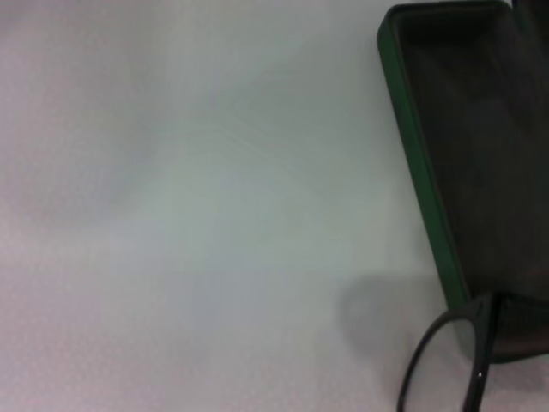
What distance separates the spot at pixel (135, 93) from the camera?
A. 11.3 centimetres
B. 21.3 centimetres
B
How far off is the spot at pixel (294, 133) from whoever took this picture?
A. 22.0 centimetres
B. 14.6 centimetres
A
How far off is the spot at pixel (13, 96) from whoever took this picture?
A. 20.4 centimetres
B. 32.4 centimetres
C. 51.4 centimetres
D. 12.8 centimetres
A
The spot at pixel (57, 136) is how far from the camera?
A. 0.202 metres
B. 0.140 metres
A
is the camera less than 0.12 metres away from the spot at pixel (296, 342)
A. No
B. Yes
A
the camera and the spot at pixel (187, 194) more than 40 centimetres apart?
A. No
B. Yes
A
